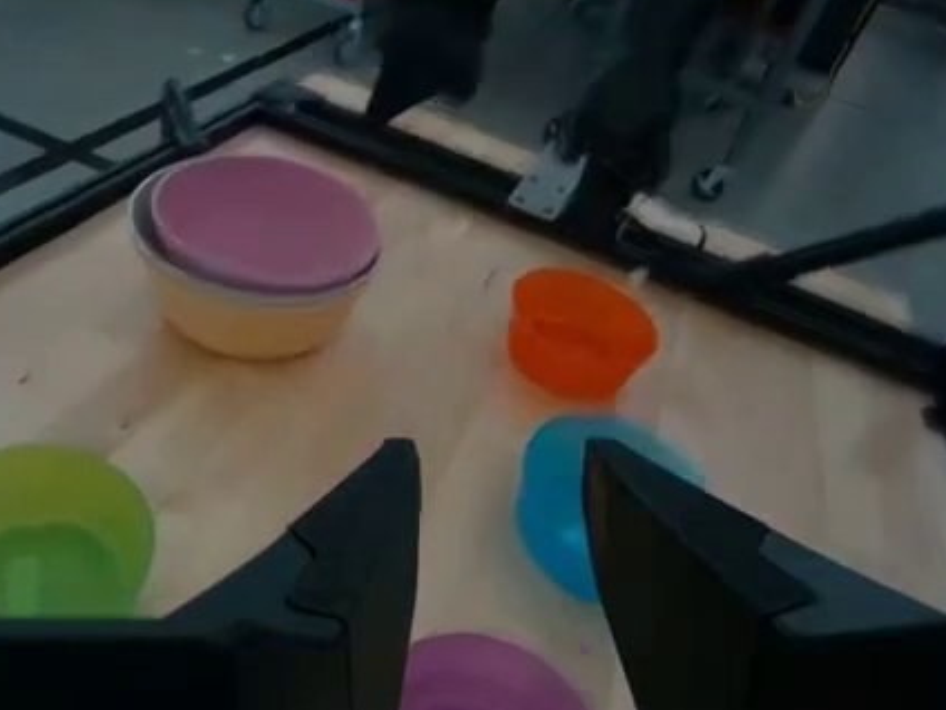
Is the whitish bowl at (244, 315) positioned to the left or right of the gripper in this frame?
Answer: Left.
What distance along the pointing axis separates the jaws from the whitish bowl at (244, 315)?
Answer: 33.5 cm.
